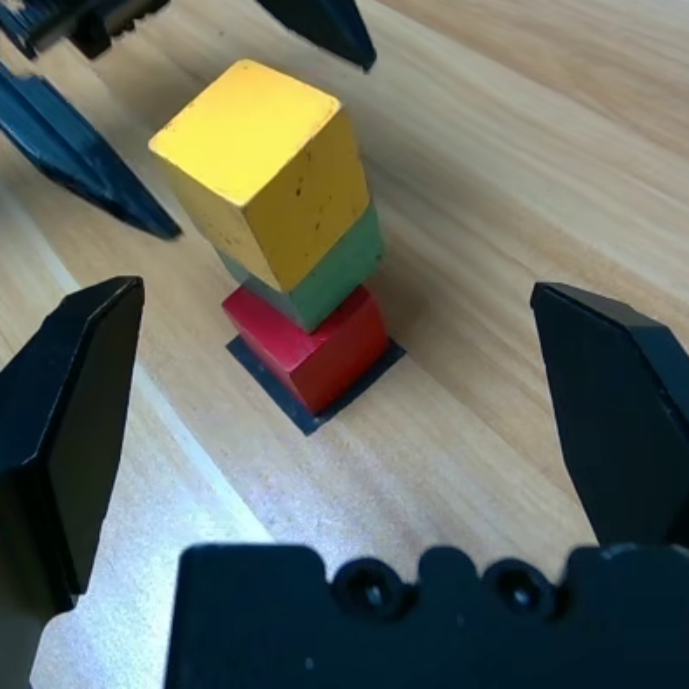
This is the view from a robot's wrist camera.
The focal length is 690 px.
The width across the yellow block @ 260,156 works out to 5.7 cm.
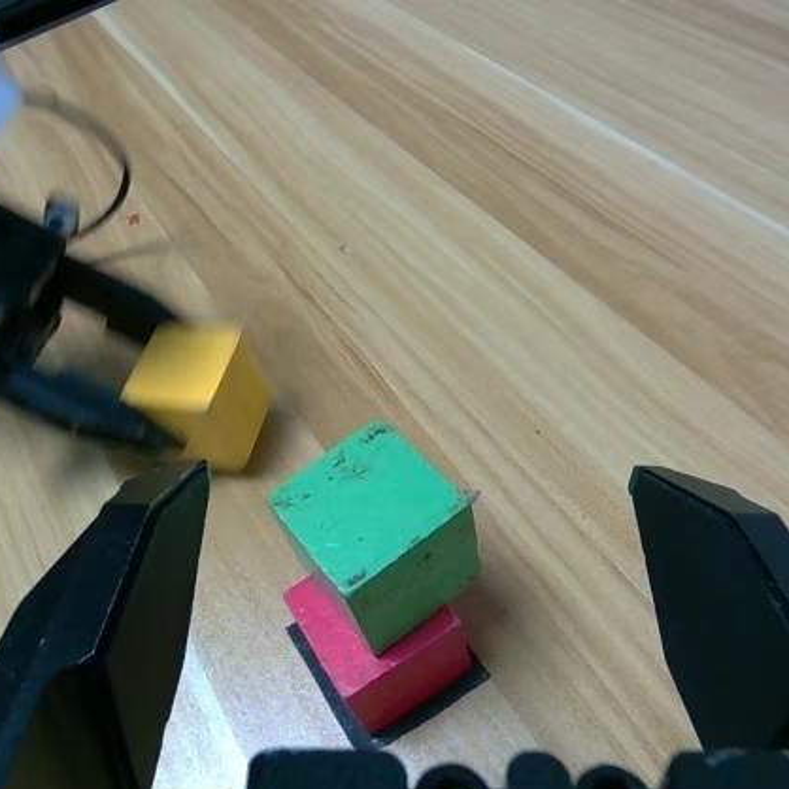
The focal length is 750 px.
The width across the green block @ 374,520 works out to 4.0 cm.
